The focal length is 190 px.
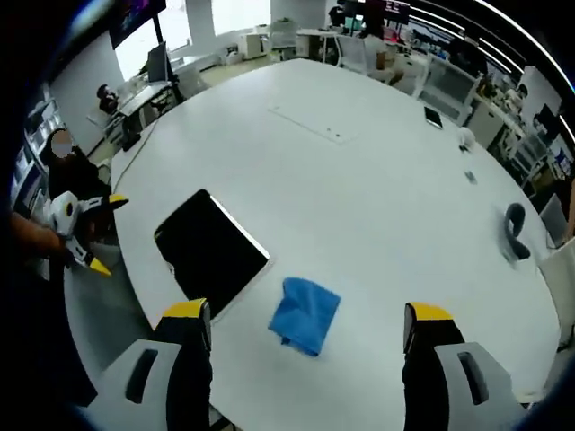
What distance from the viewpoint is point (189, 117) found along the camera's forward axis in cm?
55.4

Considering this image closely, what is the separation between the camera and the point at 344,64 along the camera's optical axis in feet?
4.994

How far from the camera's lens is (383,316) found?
256 millimetres

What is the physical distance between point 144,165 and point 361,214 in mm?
642

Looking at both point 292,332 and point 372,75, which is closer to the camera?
point 292,332

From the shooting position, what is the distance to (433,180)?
0.392 meters

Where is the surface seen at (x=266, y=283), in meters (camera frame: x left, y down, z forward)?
(0.051, 0.101, 0.288)

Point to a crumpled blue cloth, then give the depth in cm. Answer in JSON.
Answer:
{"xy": [305, 315], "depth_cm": 24.4}

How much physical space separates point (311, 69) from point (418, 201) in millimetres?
861

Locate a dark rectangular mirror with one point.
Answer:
(209, 252)

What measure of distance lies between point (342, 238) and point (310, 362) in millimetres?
214

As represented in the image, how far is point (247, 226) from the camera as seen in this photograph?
33.5 cm

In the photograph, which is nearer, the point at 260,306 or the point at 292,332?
the point at 292,332

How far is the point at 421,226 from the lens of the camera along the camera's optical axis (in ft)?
1.087

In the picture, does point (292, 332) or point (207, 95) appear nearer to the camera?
point (292, 332)

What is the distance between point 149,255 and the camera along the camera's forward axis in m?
0.305

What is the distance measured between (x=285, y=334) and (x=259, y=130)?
48.1 centimetres

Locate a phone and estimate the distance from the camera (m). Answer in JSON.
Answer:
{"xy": [433, 116], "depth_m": 0.557}

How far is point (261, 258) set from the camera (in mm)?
301

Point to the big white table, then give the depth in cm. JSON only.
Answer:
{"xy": [359, 197], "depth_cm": 36.5}

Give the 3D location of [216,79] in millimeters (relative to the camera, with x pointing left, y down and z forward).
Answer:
(1636, -2808, 2768)
